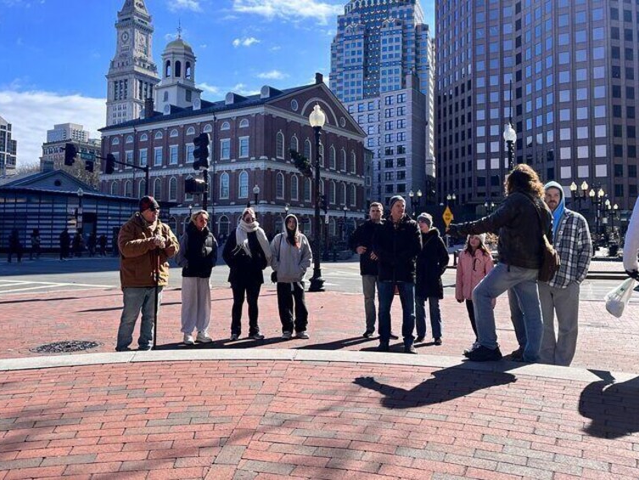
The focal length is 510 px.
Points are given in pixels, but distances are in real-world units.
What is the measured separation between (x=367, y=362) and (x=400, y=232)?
1774 mm

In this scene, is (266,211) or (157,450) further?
(266,211)

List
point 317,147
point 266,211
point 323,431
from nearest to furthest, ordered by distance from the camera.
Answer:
1. point 323,431
2. point 317,147
3. point 266,211

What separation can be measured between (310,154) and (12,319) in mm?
56124

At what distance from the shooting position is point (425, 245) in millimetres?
7332

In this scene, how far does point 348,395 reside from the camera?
4.26m

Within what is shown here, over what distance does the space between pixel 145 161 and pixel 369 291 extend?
66.3 metres

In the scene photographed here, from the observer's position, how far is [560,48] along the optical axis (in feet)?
247

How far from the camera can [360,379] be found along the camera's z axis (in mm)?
4723

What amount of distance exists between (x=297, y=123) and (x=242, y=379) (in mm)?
59373

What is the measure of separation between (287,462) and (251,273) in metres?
4.60

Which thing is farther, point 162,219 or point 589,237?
point 162,219

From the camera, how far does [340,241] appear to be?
4645 centimetres

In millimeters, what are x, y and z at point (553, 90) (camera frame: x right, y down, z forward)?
(34880, -22245, 76254)

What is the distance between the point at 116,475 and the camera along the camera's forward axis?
9.57ft

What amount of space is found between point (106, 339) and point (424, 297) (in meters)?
4.60

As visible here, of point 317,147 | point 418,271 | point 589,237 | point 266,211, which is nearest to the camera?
point 589,237

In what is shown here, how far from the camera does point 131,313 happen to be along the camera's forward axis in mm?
6397

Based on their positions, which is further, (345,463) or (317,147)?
(317,147)

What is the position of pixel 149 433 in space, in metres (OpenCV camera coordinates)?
(-1.15, 1.31, 3.51)

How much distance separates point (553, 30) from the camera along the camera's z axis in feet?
249

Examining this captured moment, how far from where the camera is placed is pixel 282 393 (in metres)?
4.33

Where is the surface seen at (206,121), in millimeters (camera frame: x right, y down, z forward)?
(-13776, -14506, 62964)
